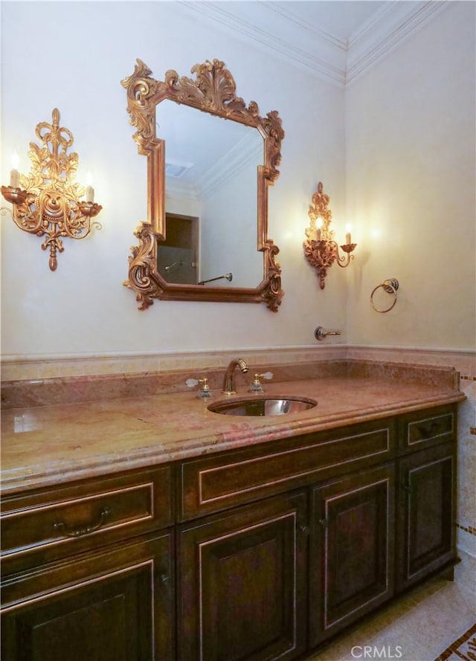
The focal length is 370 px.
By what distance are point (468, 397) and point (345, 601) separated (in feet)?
3.36

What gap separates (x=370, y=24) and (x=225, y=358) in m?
1.99

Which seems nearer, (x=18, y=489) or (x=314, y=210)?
(x=18, y=489)

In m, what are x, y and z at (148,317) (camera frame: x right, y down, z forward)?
(-0.40, -0.06, 1.62)

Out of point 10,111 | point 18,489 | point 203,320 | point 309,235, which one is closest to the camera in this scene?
point 18,489

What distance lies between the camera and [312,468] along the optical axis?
4.01 ft

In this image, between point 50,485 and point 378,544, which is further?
point 378,544

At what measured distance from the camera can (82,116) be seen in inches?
57.8

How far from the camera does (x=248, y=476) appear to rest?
108cm

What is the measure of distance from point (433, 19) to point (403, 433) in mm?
1998

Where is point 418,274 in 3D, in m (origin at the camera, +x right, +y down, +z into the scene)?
(0.93, -0.29, 1.89)

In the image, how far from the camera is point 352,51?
7.10 feet

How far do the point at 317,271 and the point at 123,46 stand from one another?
1408mm

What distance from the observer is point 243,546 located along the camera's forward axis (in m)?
1.08

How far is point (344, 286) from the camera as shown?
2285 mm

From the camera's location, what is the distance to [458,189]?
1721 millimetres

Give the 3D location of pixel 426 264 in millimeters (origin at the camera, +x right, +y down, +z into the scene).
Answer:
(953, -335, 1856)

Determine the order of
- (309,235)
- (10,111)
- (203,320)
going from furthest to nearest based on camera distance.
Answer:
1. (309,235)
2. (203,320)
3. (10,111)

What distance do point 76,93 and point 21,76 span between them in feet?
0.62

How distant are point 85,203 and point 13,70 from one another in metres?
0.51

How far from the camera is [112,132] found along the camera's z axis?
60.4 inches

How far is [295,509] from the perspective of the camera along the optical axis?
118 centimetres

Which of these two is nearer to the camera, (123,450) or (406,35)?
(123,450)
